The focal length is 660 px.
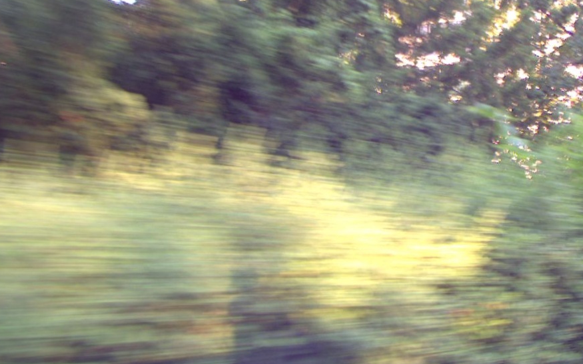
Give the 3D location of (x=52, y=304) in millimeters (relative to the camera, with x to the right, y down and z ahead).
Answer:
(-705, 355, 2034)

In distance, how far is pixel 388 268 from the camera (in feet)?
9.14

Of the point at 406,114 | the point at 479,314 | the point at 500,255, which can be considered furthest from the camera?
the point at 406,114

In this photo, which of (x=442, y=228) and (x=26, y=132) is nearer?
(x=442, y=228)

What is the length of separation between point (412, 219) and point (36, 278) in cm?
185

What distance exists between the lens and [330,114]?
6.96 meters

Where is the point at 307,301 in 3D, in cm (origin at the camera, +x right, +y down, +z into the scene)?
(6, 44, 252)

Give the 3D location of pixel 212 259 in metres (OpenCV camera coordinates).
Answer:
(-0.31, 0.30, 2.65)

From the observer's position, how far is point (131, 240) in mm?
2397

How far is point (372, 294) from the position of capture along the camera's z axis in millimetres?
2657

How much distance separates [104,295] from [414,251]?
1574mm

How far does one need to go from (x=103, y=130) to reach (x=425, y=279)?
3.82 metres

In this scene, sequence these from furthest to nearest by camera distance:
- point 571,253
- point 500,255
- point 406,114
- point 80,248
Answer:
point 406,114 > point 571,253 > point 500,255 > point 80,248

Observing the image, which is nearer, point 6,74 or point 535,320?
point 535,320

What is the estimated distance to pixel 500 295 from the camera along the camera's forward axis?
3330 millimetres

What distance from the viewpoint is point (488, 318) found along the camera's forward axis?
3.23 m

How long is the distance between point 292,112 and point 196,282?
4006 millimetres

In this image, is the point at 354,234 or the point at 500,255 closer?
the point at 354,234

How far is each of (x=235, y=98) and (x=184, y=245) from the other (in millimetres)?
3916

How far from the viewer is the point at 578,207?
3.95 meters

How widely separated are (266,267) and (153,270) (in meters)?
0.48

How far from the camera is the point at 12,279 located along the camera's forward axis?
216cm

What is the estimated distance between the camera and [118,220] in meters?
2.73
